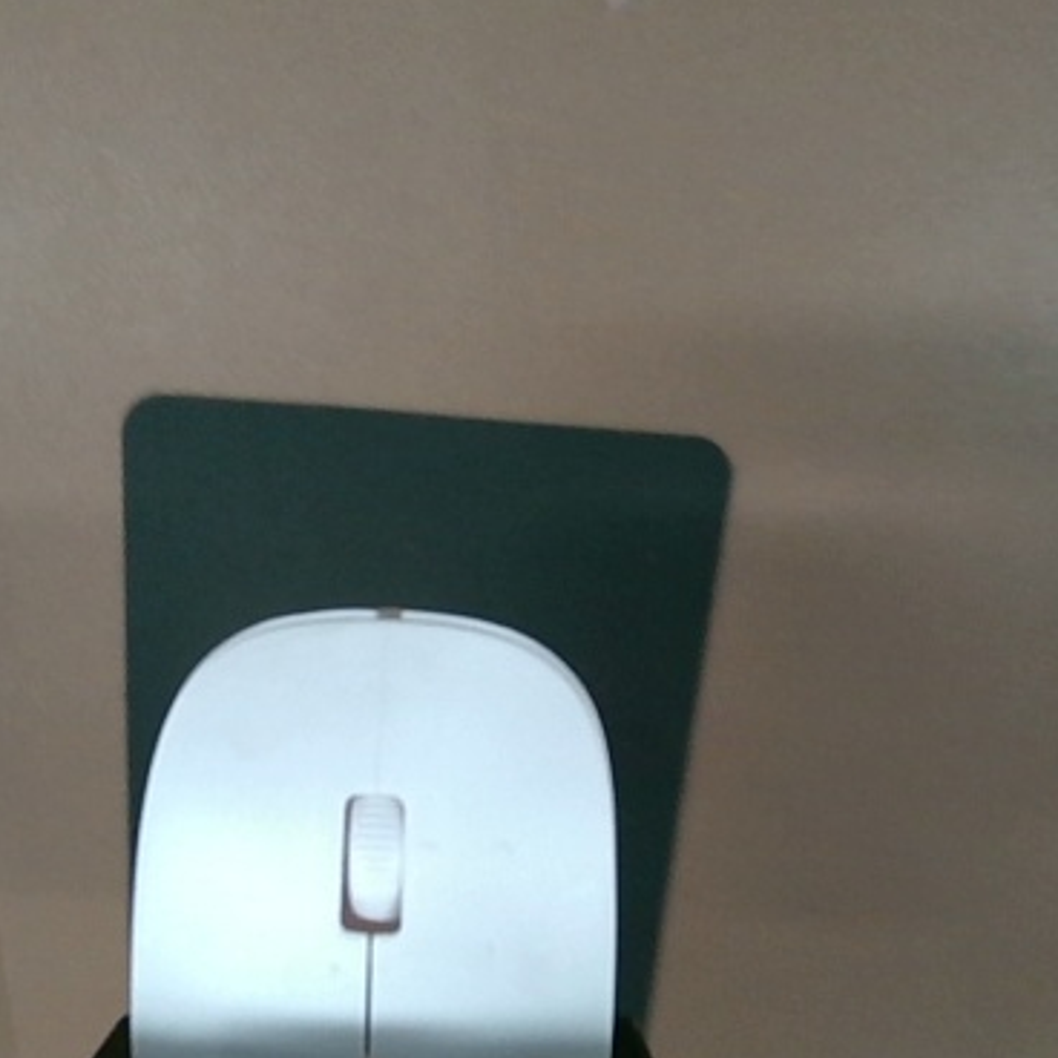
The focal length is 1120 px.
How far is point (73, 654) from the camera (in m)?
0.323
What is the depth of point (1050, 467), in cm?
29.2
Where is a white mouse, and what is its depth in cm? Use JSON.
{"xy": [375, 889], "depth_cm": 11.9}
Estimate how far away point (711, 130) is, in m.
0.272
